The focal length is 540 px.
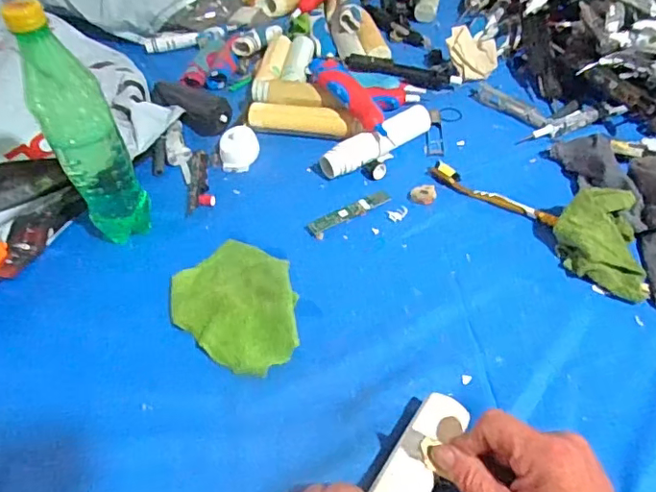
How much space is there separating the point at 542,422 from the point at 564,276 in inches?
5.71

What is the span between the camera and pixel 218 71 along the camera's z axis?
0.750m

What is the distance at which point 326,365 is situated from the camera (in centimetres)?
44.3

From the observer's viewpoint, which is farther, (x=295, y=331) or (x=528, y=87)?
(x=528, y=87)

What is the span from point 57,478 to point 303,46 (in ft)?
2.013

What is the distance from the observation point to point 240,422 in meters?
0.421

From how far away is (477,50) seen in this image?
70.9 cm

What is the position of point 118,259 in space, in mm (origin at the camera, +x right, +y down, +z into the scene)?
(-213, 14, 549)

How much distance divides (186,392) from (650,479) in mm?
346

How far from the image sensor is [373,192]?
1.916ft

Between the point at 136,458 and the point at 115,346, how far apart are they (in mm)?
108

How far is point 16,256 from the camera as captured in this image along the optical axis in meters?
0.563

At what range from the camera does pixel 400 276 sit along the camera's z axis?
0.509 metres

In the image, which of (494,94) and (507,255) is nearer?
(507,255)

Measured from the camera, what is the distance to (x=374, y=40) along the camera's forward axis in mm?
755

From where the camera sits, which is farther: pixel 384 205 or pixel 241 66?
pixel 241 66

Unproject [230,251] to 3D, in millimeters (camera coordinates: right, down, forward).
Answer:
(-95, 5, 531)

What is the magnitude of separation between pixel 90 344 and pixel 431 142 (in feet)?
1.383

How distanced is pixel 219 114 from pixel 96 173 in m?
0.203

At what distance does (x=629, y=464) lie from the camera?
0.375m

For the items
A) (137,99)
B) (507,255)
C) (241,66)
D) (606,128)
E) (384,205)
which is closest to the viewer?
(507,255)

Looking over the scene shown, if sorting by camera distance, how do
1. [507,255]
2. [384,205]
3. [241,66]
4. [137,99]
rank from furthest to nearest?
[241,66], [137,99], [384,205], [507,255]

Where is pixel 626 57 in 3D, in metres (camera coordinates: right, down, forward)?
(0.343, -0.217, 0.619)
